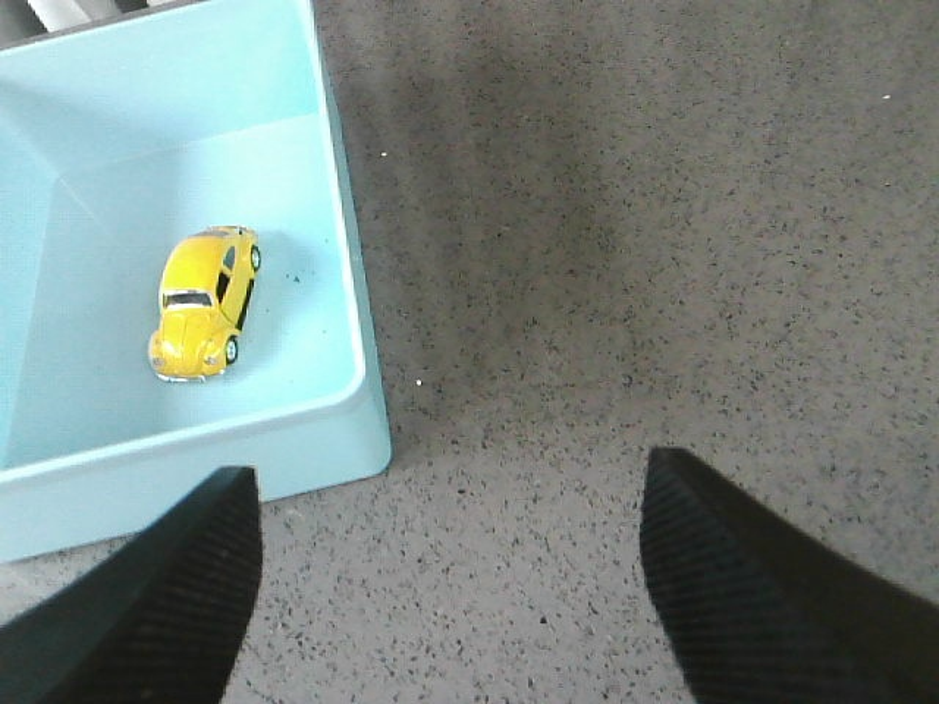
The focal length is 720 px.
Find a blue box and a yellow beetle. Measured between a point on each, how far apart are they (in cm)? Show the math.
Blue box: at (154, 125), depth ≈ 52.7 cm
Yellow beetle: at (210, 270), depth ≈ 42.2 cm
Difference across the image ≈ 13.7 cm
Depth difference = 52.7 − 42.2 = 10.5 cm
Distance = √(difference across the image² + depth difference²) = √(13.7² + 10.5²) = 17.3 cm
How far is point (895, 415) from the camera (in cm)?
36.4
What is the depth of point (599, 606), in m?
0.332
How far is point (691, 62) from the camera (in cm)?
52.5
